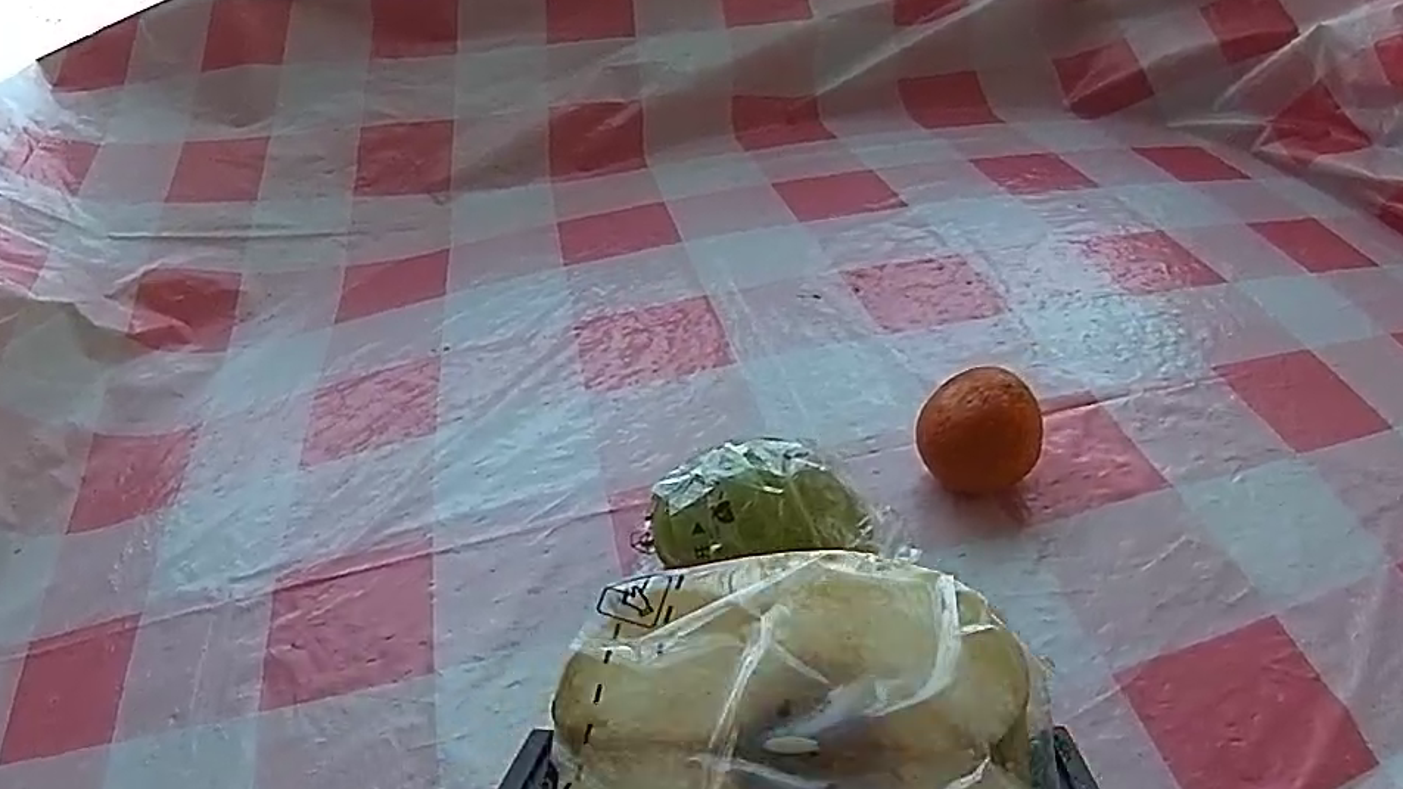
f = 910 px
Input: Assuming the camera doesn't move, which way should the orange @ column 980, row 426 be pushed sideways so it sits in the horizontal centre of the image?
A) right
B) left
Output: B
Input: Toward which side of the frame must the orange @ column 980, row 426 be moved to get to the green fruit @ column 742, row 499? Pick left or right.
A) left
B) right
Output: A
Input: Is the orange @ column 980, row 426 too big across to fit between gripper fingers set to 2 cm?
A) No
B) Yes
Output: B
